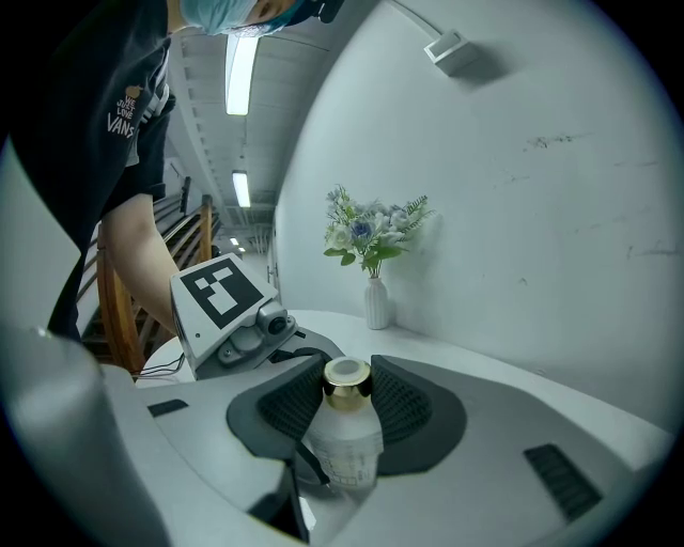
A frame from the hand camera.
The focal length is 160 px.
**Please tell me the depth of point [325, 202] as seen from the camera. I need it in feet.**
2.6

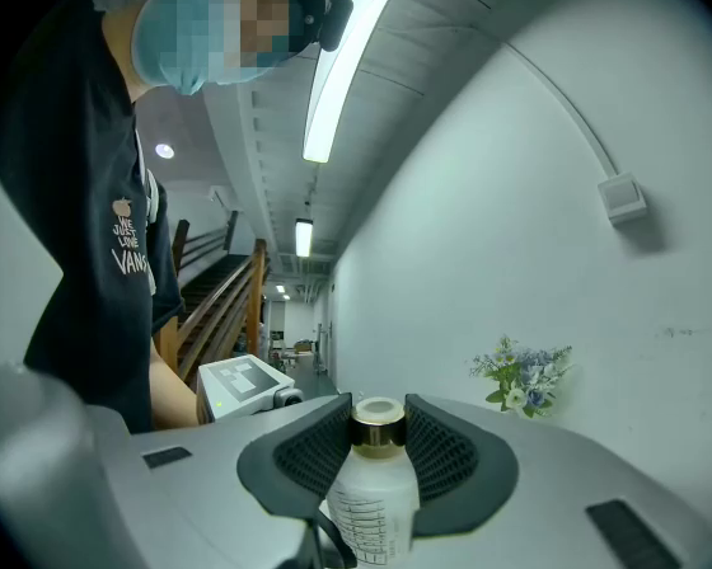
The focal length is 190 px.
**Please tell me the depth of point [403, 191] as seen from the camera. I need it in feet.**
4.2

